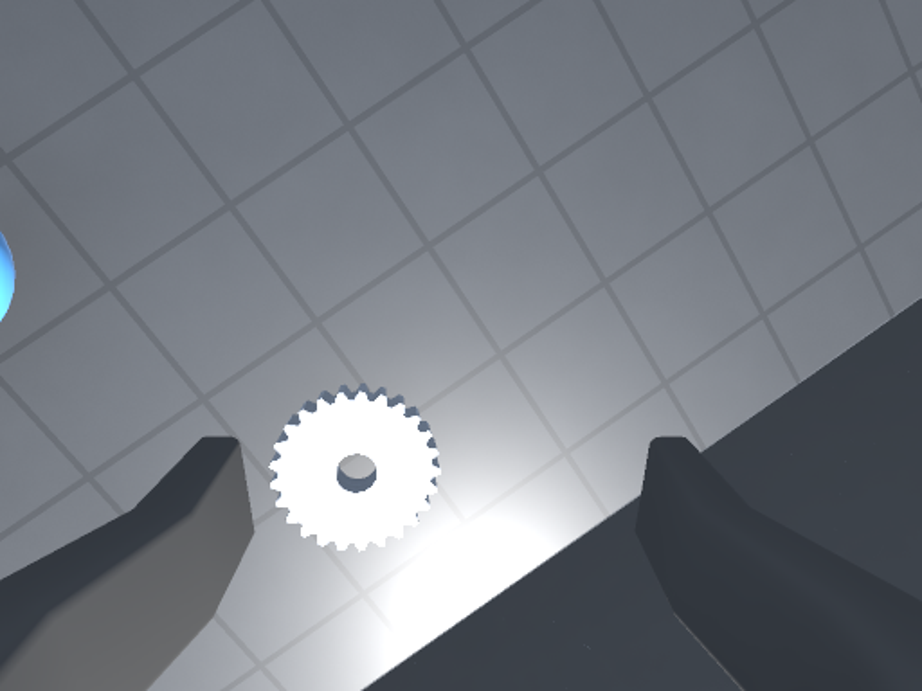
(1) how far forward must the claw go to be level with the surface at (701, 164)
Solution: 118 mm
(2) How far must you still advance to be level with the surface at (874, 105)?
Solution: 131 mm
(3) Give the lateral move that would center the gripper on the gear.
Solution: 36 mm left
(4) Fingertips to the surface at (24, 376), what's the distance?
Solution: 157 mm
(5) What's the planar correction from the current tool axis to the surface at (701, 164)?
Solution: 92 mm right; 51 mm up
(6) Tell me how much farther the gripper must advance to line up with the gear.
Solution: 66 mm
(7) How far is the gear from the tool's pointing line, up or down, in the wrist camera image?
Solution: 51 mm down
